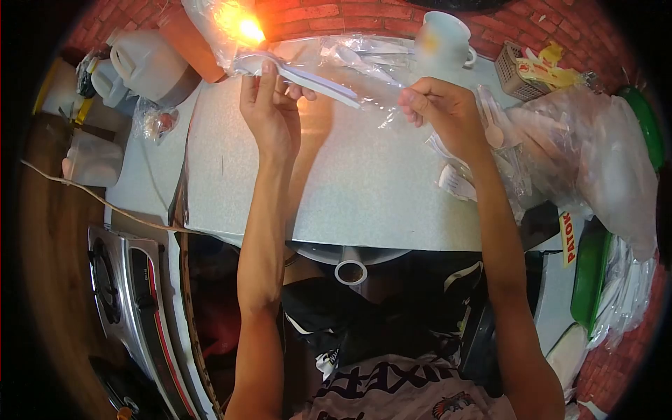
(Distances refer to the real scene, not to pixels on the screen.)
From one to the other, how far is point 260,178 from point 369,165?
0.169 m

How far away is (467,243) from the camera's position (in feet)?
1.065

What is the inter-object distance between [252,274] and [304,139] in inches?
9.22

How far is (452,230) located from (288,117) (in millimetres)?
306

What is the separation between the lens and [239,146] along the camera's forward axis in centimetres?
35.0

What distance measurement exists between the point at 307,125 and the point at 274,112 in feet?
0.464

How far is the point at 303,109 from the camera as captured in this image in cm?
34.6

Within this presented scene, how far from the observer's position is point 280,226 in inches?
11.97

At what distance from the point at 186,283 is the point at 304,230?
0.303 m

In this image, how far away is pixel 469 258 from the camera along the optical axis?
53.1 centimetres

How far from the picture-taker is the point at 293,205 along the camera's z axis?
1.111ft

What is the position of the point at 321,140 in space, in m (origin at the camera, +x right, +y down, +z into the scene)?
(-0.040, -0.124, 0.343)

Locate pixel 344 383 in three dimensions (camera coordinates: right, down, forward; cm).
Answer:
(-0.2, 25.6, 25.3)

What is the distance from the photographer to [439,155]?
12.85 inches

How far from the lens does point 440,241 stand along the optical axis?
32.7 centimetres

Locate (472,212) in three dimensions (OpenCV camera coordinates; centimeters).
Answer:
(21.8, -0.5, 32.2)

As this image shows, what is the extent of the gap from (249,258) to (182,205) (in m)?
0.214

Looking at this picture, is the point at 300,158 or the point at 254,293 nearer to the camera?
the point at 254,293

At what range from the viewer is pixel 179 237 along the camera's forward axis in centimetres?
34.5
